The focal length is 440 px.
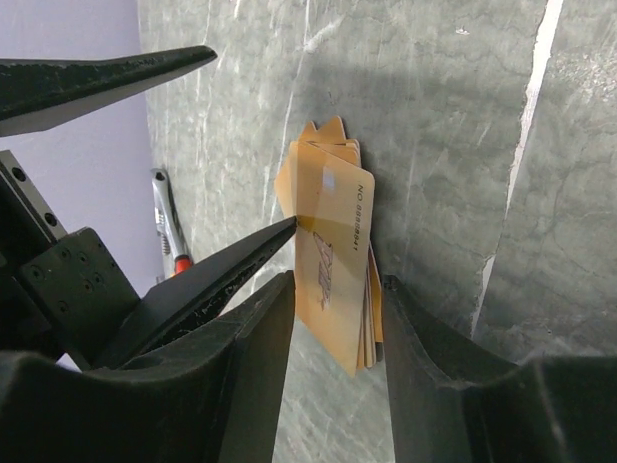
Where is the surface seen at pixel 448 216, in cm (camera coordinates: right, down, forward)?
(4.0, -0.4, 12.1)

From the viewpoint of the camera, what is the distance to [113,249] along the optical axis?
0.627 metres

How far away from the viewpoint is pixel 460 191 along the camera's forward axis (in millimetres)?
115

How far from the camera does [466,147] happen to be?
111 mm

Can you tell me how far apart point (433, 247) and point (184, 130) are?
310 millimetres

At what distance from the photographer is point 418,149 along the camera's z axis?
0.419ft

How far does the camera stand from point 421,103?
4.85 inches

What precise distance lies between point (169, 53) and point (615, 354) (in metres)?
0.159

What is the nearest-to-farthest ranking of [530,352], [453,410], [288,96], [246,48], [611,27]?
[453,410], [611,27], [530,352], [288,96], [246,48]

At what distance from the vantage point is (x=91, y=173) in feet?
1.861

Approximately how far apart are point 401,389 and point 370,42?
0.108 meters

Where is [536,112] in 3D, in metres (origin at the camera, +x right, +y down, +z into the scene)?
(0.051, -0.027, 0.092)

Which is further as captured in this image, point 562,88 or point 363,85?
point 363,85

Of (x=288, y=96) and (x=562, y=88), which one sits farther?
(x=288, y=96)

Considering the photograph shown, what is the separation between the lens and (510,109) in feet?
0.320

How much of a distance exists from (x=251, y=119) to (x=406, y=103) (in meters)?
0.130

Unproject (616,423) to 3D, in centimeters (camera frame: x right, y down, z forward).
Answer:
(2.1, 1.3, 2.8)

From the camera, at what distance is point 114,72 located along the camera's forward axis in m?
0.144

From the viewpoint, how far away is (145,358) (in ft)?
0.261

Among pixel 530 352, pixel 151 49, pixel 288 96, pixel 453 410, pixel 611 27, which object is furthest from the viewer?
pixel 151 49

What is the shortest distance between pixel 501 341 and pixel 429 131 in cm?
6.2

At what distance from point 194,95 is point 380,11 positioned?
0.767 feet

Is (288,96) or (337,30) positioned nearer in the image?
(337,30)
